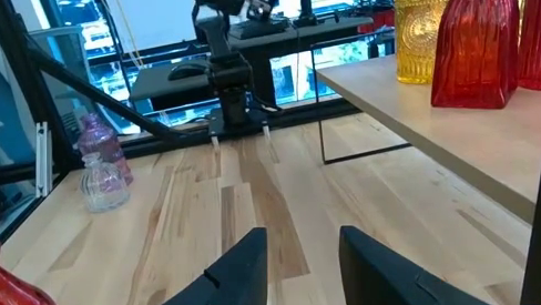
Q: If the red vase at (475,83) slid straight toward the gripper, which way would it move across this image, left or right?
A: left
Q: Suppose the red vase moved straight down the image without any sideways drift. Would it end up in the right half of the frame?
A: yes
